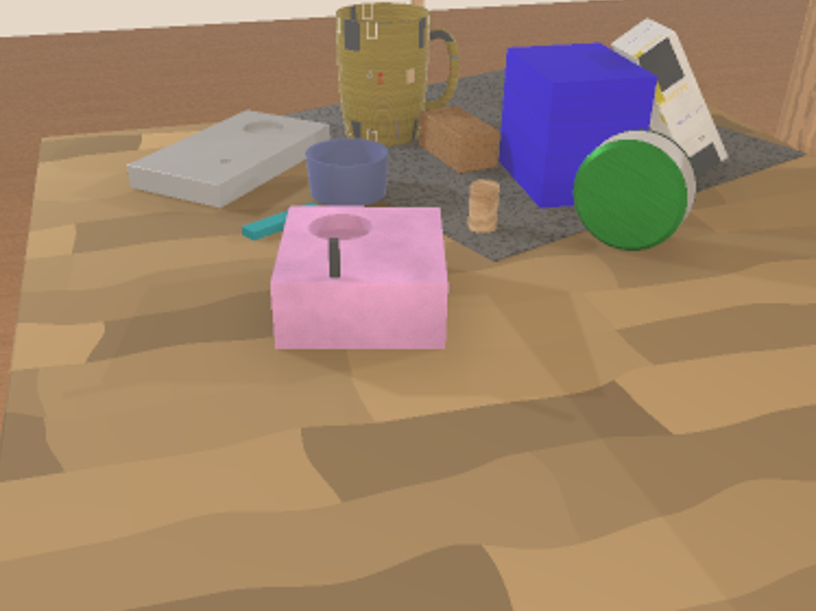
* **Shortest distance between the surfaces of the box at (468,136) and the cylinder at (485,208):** 4.3 inches
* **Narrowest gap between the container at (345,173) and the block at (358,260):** 4.1 inches
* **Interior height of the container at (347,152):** 1.3 inches
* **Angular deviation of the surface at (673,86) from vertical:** 0 degrees
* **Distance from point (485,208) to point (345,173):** 4.8 inches
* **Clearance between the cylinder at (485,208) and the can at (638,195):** 2.2 inches
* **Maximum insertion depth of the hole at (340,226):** 0.5 inches
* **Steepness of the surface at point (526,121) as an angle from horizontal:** 90 degrees
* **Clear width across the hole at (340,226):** 1.7 inches
